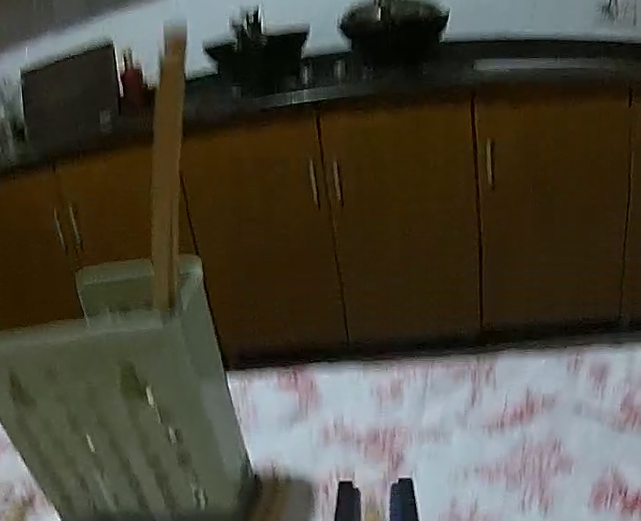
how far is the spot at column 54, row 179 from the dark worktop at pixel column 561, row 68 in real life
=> 143 cm.
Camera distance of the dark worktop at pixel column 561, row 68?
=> 138 cm.
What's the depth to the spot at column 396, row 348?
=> 160 cm.
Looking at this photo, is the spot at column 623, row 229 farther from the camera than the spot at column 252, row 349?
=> No.
